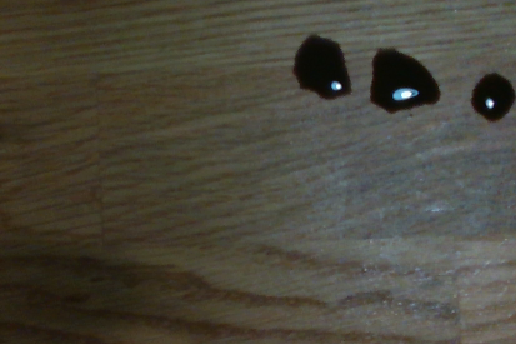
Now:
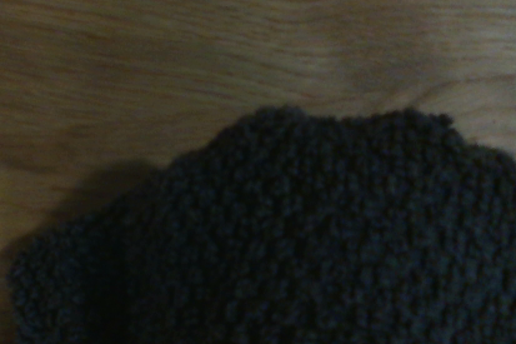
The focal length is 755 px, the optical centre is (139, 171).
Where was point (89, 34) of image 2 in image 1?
out of view
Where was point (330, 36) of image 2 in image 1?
out of view
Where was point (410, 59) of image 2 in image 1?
out of view
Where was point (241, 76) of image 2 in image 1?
out of view
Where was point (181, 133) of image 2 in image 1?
out of view
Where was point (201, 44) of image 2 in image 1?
out of view
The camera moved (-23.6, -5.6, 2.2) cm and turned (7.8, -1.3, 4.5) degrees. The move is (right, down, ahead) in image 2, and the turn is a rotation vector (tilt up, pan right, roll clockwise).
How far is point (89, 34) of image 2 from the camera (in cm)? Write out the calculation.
Match in image 1: out of view, so can't triangulate
Estimated depth ≈ 22.1 cm
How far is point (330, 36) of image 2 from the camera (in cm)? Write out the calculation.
Match in image 1: out of view, so can't triangulate
Estimated depth ≈ 22.0 cm
